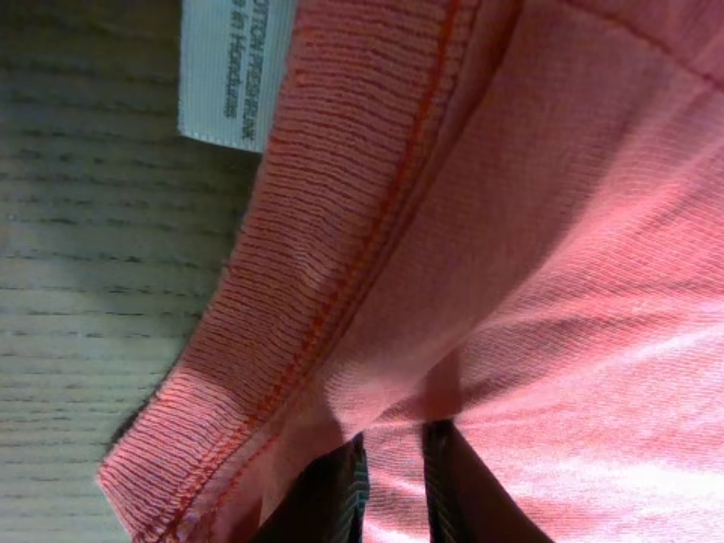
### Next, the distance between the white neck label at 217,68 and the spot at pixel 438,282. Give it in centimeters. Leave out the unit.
4.0

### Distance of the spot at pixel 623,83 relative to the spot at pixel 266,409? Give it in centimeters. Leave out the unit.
7.2

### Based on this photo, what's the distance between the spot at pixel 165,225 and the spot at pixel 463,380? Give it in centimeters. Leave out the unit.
5.4

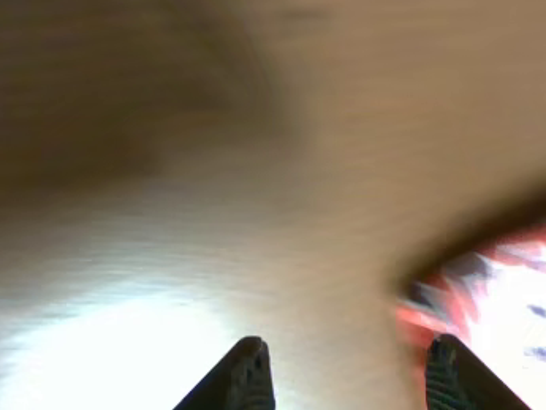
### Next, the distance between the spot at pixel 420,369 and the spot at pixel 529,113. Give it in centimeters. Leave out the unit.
10.8

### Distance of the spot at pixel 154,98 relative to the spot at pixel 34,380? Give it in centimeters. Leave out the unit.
7.7

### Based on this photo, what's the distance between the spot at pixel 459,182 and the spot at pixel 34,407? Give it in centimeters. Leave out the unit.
14.6

